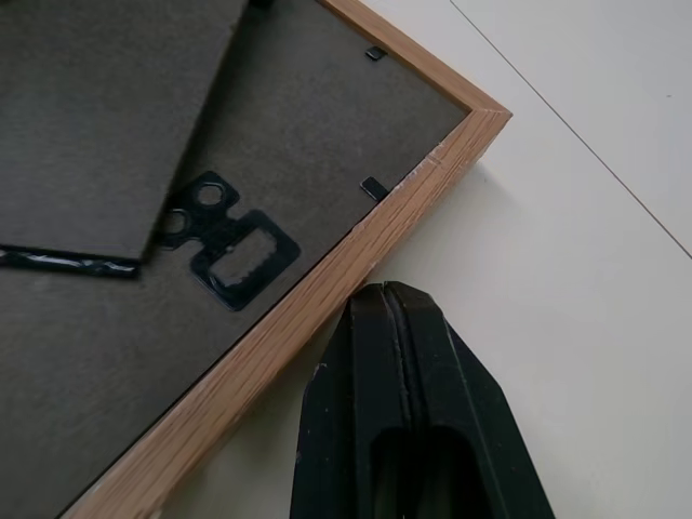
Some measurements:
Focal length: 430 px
Prompt: camera to the surface at <313, 122> distance pls
Response: Roughly 11.2 centimeters.

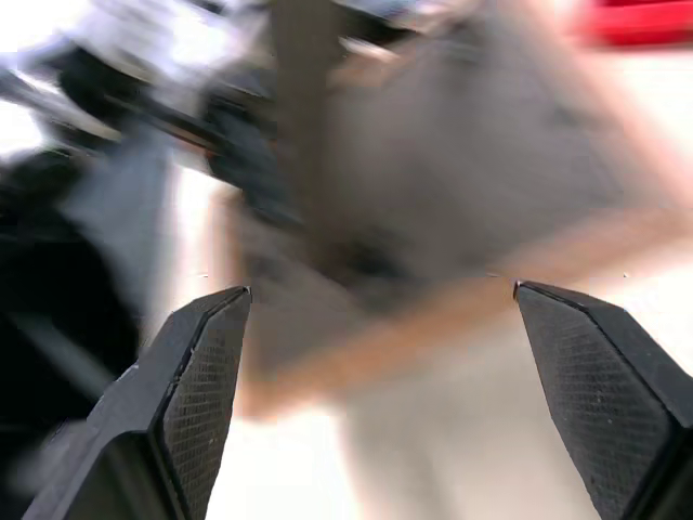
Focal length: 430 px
Prompt: camera to the surface at <427, 466> distance pls
Response: Roughly 19.9 centimeters.

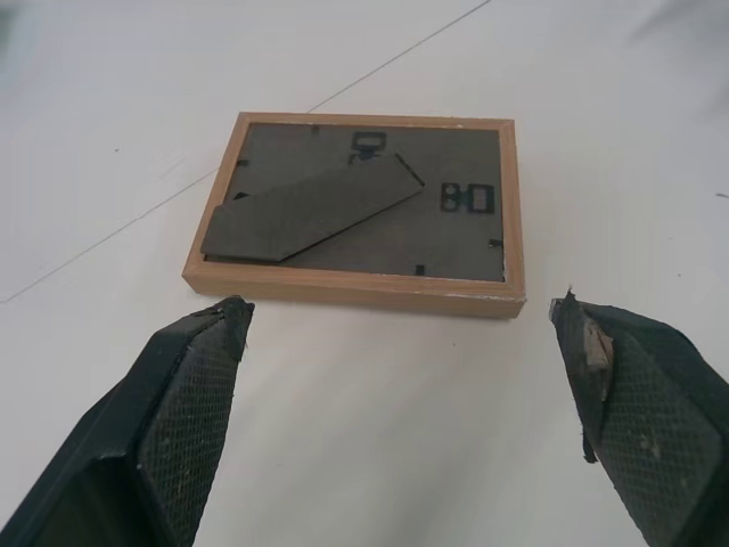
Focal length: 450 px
Prompt: camera to the surface at <501, 206> distance pls
Response: Roughly 22.3 centimeters.

